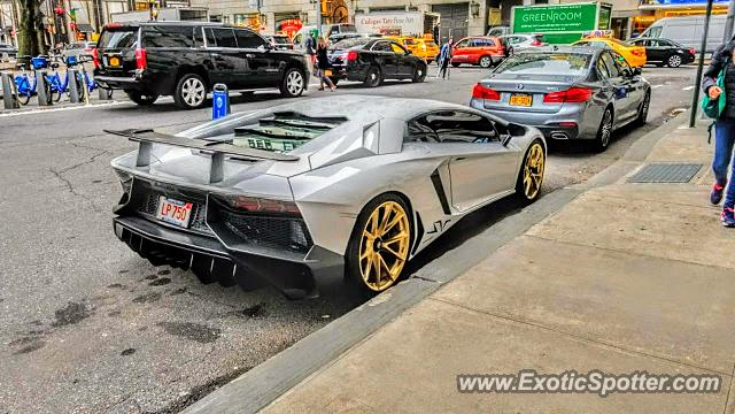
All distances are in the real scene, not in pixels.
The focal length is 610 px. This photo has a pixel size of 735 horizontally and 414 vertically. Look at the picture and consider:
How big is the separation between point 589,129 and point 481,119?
154 inches

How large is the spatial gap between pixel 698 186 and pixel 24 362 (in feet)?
20.9

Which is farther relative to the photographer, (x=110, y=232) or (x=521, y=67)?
(x=521, y=67)

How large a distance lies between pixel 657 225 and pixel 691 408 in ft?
9.37

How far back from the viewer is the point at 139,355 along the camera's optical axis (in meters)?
3.38

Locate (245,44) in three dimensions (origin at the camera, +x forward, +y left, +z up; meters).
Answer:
(14.80, 2.98, 3.96)

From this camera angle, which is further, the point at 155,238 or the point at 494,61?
the point at 494,61

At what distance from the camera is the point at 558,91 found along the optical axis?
8.49 meters

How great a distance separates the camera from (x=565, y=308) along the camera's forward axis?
11.8 ft

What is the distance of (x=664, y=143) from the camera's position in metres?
9.15

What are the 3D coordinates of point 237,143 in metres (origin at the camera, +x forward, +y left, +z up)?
(4.43, 0.95, 0.46)

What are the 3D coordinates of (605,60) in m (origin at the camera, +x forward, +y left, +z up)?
(9.64, -3.78, 2.32)

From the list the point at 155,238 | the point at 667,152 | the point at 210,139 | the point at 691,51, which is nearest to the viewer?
the point at 155,238

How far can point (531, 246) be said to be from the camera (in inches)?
183

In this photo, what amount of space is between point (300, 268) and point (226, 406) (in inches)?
38.6

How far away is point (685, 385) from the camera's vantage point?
279cm

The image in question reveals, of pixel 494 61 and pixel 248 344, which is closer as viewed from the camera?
pixel 248 344

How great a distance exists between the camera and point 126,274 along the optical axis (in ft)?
14.9

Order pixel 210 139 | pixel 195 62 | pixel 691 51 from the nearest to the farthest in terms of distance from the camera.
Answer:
pixel 210 139 → pixel 195 62 → pixel 691 51

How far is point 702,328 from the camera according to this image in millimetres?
3336

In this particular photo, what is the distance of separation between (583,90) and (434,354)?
21.4ft

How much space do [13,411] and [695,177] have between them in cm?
695

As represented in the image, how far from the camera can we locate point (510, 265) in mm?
4266
